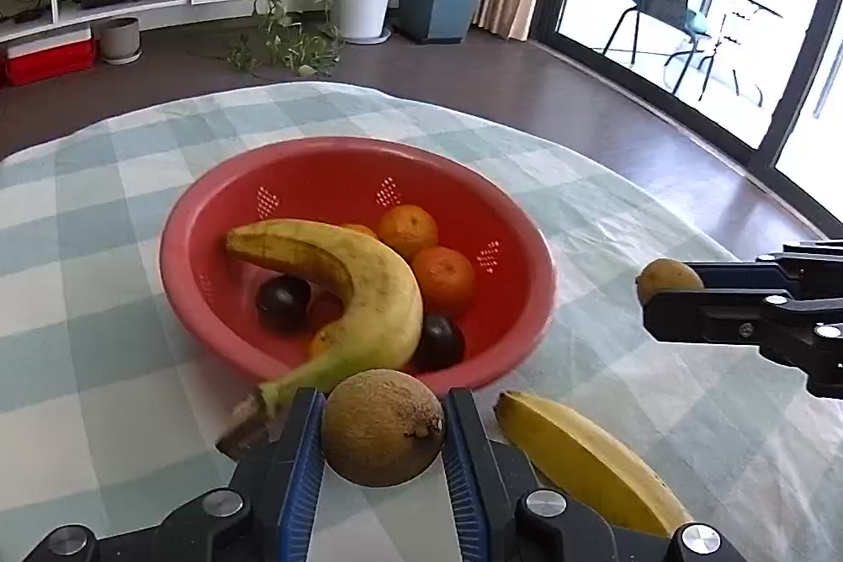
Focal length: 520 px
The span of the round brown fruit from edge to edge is 1.0 inches.
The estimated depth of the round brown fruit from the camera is 4.0 inches.
